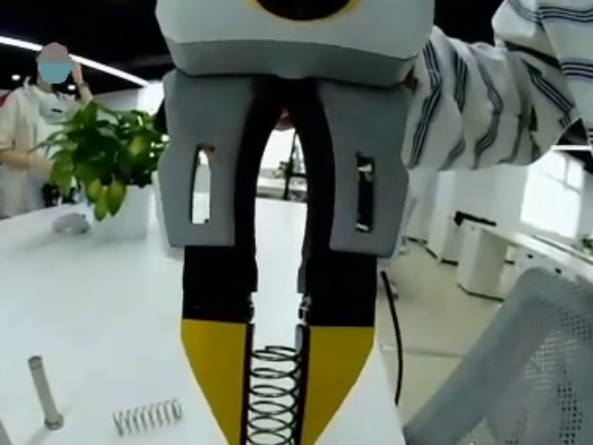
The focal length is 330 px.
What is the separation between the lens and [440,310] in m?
2.70

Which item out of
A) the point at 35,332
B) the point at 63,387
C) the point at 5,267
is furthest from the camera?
the point at 5,267

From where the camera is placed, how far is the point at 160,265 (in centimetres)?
54.9

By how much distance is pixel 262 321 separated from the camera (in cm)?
39.2

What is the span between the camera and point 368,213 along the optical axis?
0.10 meters

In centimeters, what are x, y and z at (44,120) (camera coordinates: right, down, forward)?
(-109.7, -53.8, 115.0)

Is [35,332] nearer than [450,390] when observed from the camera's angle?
No

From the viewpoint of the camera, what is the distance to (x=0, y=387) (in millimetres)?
177

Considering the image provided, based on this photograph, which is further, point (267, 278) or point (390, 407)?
point (267, 278)

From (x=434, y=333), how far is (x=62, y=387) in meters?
2.45

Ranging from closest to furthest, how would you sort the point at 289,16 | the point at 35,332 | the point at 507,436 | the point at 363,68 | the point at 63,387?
1. the point at 289,16
2. the point at 363,68
3. the point at 507,436
4. the point at 63,387
5. the point at 35,332

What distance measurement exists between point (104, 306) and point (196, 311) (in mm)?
358

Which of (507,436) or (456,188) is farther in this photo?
(456,188)

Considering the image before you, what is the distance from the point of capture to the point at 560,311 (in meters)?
0.17

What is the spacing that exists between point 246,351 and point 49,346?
11.98 inches

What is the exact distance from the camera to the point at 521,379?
0.17 m

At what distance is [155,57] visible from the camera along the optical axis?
4.79 metres

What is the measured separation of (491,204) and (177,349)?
174.81 inches

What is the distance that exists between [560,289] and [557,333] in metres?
0.03

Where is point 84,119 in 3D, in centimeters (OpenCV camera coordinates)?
(-46.3, -26.2, 62.2)

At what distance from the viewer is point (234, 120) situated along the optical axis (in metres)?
0.10

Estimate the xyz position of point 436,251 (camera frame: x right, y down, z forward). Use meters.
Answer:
(1.987, 0.340, 4.460)

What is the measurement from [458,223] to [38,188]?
160.40 inches
